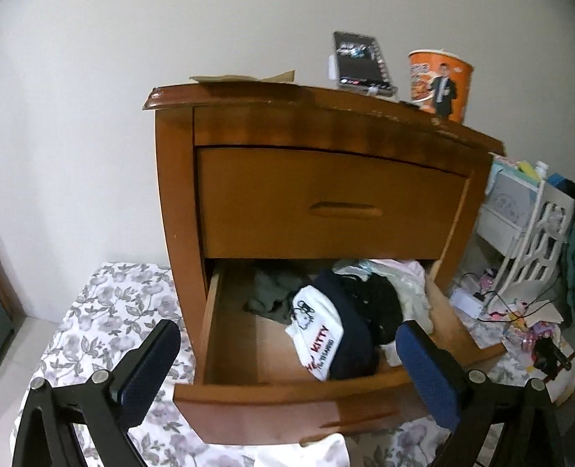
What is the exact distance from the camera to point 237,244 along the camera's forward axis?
33.1 cm

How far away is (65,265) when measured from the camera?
72.8 cm

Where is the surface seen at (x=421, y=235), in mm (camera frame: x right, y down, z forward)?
(205, 1, 356)

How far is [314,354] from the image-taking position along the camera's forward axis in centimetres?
29.7

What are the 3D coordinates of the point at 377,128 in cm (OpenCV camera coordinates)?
(10.5, -12.6, 27.2)

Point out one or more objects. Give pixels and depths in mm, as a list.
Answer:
- dark flat box (363, 64): 295 mm
- wooden nightstand (321, 137): 275 mm

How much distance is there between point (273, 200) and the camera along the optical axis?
0.308 m

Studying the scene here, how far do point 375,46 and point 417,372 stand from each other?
435 millimetres

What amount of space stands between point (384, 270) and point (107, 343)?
0.610 meters

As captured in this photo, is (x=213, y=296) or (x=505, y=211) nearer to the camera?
(x=213, y=296)

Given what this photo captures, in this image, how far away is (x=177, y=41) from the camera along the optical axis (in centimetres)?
48.0

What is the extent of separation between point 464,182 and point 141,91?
74.9 cm

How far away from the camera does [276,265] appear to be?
445 millimetres

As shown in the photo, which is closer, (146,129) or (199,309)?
(199,309)

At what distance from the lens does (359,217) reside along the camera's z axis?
332mm

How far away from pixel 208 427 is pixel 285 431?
0.267 ft

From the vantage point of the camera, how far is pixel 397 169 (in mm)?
303

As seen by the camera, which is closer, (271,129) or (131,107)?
(271,129)
